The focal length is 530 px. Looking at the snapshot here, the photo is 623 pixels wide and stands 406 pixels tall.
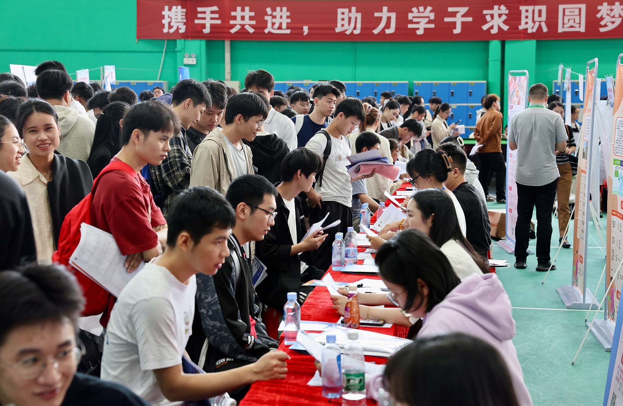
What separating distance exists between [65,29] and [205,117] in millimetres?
10383

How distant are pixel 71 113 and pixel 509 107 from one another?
4836 millimetres

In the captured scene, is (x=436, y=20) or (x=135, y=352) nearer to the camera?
(x=135, y=352)

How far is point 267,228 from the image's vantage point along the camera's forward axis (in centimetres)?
223

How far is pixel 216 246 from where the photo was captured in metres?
1.52

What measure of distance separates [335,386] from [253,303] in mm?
743

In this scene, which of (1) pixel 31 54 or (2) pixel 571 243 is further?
(1) pixel 31 54

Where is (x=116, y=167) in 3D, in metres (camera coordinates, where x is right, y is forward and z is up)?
(-0.70, 1.89, 0.13)

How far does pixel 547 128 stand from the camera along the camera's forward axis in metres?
4.95

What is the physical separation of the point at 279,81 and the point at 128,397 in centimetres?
1116

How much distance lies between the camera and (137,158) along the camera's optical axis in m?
1.98

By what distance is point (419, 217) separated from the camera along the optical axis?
2.28m

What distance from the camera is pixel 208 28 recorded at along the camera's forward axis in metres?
11.5

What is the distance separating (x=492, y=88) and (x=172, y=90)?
968cm

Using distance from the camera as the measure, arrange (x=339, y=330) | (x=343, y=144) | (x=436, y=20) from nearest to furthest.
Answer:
(x=339, y=330), (x=343, y=144), (x=436, y=20)

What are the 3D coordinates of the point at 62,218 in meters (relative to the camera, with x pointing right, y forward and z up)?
(-1.06, 2.26, -0.07)

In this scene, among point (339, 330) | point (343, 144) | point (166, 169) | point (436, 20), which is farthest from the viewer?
point (436, 20)

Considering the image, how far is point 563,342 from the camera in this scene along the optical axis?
352 centimetres

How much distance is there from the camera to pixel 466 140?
35.2 feet

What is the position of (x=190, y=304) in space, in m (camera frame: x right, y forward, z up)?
(-0.37, 1.62, -0.31)

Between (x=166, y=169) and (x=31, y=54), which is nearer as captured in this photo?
(x=166, y=169)

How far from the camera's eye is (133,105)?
80.5 inches

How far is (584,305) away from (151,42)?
10610mm
